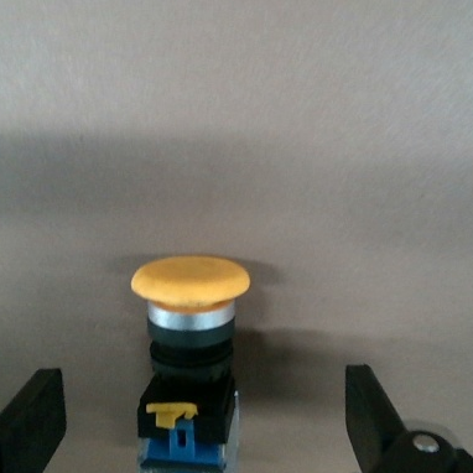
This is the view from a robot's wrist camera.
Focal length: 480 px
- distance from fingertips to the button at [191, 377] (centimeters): 0.7
